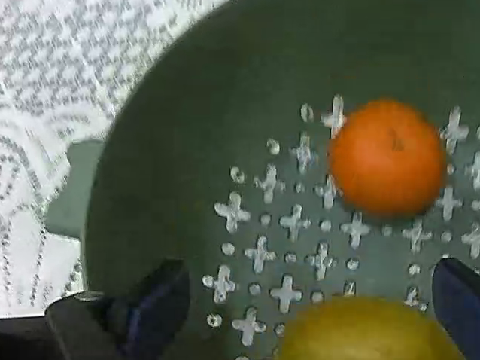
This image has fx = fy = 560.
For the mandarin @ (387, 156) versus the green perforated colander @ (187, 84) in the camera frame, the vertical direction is down.
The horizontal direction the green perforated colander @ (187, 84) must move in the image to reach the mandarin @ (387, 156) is right.
